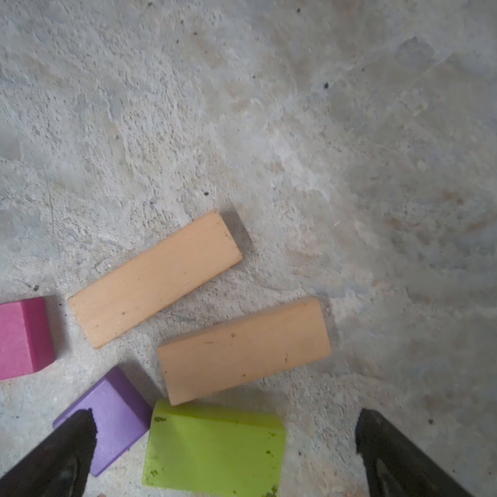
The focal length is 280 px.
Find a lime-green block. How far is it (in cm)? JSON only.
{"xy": [216, 449], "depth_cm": 12.4}
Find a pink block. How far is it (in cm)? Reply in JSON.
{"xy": [3, 334], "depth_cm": 11.9}
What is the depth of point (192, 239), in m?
0.125
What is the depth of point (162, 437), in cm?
12.3
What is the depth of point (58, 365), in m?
0.133
